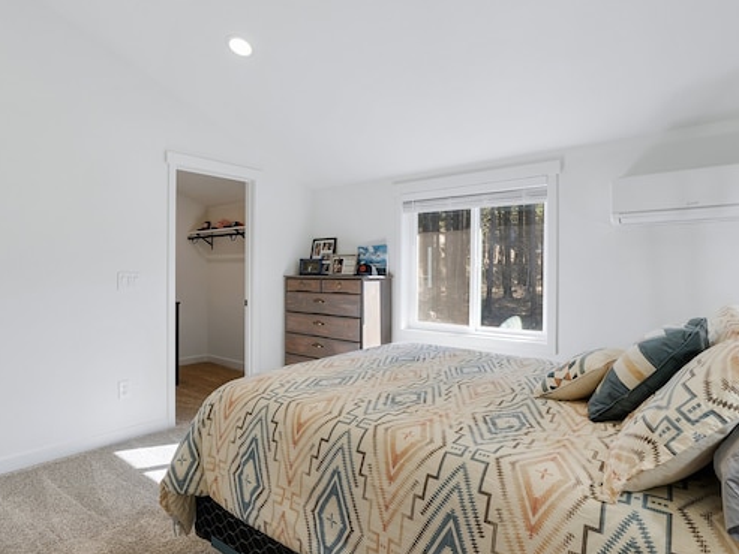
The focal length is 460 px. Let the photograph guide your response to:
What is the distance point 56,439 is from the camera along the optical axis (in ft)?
9.05

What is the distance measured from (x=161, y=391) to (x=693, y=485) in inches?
127

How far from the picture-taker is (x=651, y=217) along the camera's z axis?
2.76 metres

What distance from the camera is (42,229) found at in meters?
2.70

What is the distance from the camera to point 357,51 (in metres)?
2.65

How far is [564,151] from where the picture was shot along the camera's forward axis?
3.19m

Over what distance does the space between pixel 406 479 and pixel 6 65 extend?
3128mm

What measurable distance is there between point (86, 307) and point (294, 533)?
2.28 metres

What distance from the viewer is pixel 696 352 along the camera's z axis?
143cm

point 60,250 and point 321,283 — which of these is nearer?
point 60,250

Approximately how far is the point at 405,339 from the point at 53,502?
269cm

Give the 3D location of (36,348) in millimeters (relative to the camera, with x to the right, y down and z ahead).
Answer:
(-2040, 436, 2679)

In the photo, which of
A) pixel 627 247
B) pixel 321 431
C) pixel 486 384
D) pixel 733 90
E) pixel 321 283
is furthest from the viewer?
pixel 321 283

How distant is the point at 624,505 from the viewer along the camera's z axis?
101 centimetres

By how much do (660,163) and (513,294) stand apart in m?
1.22

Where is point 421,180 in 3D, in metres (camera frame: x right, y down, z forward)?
(0.41, -0.79, 3.83)

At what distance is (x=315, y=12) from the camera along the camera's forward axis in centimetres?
243

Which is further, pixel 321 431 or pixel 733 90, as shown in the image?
pixel 733 90

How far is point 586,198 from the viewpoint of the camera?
3110mm

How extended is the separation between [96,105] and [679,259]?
373 cm

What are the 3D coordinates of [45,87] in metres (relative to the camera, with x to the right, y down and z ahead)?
(-2.00, -1.17, 2.70)

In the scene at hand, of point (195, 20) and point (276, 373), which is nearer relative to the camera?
point (276, 373)

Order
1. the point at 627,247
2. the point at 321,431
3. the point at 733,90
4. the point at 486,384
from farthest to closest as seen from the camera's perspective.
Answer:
the point at 627,247 > the point at 733,90 > the point at 486,384 > the point at 321,431
